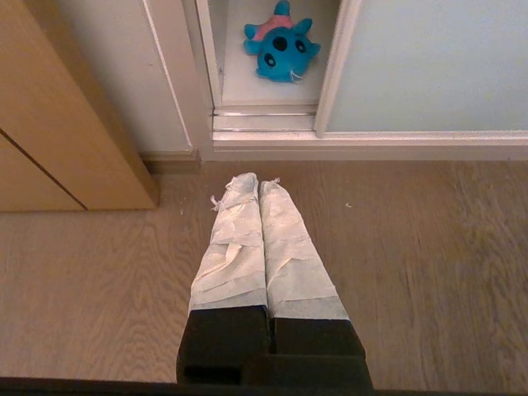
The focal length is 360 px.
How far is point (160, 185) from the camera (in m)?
0.857
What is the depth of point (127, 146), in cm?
61.6
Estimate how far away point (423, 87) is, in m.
0.640
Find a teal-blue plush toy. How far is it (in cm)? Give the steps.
Location: (278, 42)
Edge pixels: (257, 63), (311, 24)
Span in pixels = sqrt((311 - 257)^2 + (63 - 24)^2) = 67 px
True span ≈ 15.7 cm
Distance = focal length * true span / span in pixels = 360 * 15.7 / 67 = 84.4 cm
